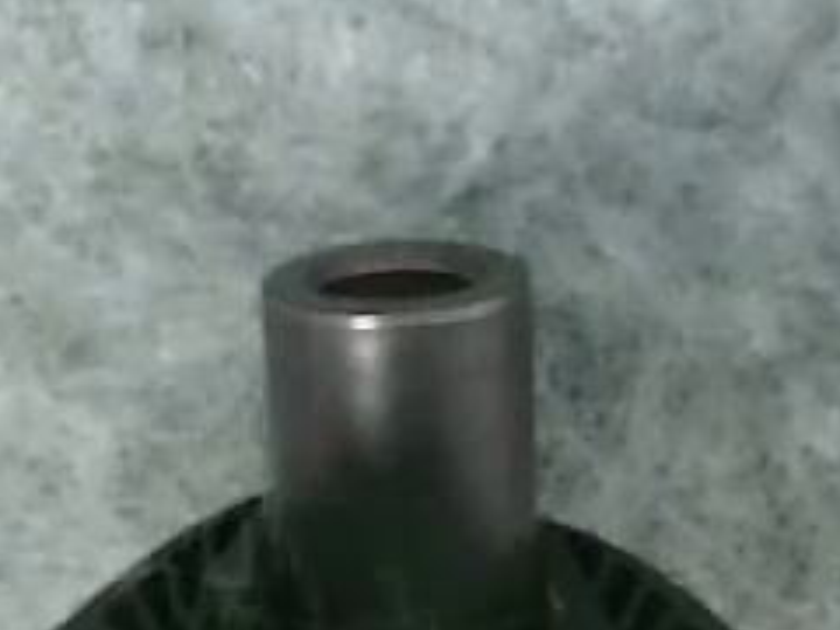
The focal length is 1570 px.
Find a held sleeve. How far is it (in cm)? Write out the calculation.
Pixel: (400, 477)
Edges: (268, 519), (537, 506)
Apparent span = √((537 − 268)² + (519 − 506)²) = 269 px
Actual span ≈ 1.9 cm
Depth = focal length × actual span / apparent span = 1570 × 1.9 / 269 = 11.1 cm
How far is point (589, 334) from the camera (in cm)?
12.6
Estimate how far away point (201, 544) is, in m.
0.116
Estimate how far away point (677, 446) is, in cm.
12.8
